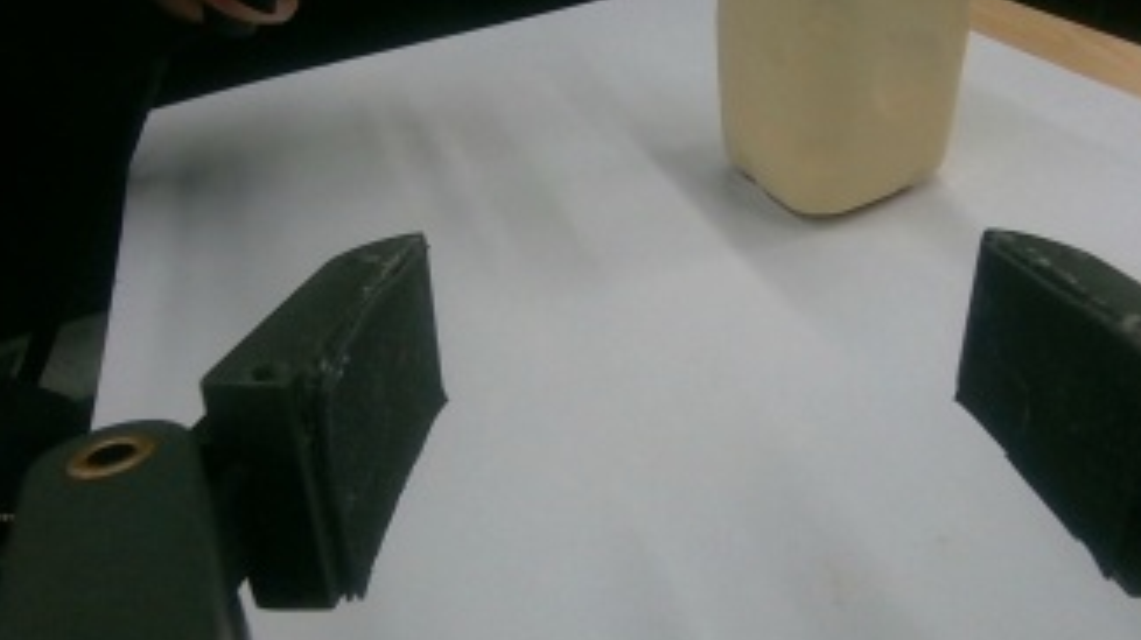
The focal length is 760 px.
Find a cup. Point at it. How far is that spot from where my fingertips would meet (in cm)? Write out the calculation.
Where the fingertips would meet: pixel (706, 348), depth ≈ 11.2 cm
Cup: pixel (841, 50), depth ≈ 27.8 cm
Ahead = object depth − fingertip depth = 27.8 − 11.2 = 16.6 cm
Right of the fingertips ≈ 6.3 cm
Down from the fingertips ≈ -9.9 cm
Distance = √(ahead² + right² + down²) = √(16.6² + 6.3² + (-9.9)²) = 20.3 cm
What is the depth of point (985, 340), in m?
0.099
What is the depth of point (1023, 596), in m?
0.196
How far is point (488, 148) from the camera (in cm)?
41.7
